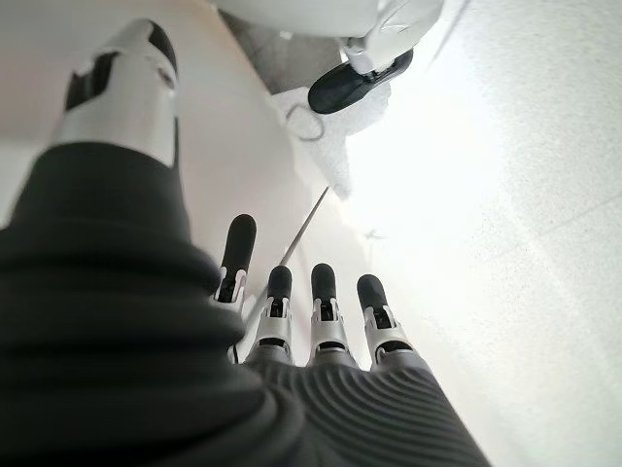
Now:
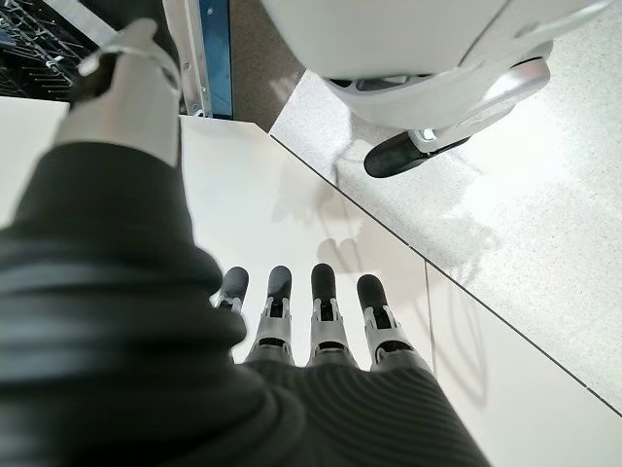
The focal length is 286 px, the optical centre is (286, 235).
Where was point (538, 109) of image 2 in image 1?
[454, 69]
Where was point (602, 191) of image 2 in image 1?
[479, 162]
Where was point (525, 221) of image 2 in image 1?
[412, 176]
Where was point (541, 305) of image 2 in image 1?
[404, 255]
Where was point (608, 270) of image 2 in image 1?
[463, 234]
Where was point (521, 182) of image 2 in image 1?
[419, 138]
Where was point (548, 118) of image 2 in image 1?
[459, 80]
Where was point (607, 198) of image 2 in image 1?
[481, 170]
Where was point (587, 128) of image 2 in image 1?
[485, 100]
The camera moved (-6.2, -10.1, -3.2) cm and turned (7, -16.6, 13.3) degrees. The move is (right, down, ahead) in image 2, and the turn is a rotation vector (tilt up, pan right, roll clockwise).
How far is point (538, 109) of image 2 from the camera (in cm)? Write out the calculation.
Match in image 1: (454, 69)
Lens distortion: small
With the camera's turn undone = (454, 69) rotated by (-7, 16.6, -13.3) degrees = (520, 35)
Shift in y = 35 - 109 = -74 px
Pixels from centre = 35 - 235 = -200 px
Depth = (focal length · move down - pixels from centre · move ahead) / shift = (286 · (-10.1) - (-200) · (-3.2)) / (-74) = (-2888.6 - 640) / (-74) = -3528.6 / (-74) = 47.7 cm
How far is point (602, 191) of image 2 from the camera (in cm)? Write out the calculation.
Match in image 1: (479, 162)
Lens distortion: too large to triangulate
Depth ≈ 46.7 cm
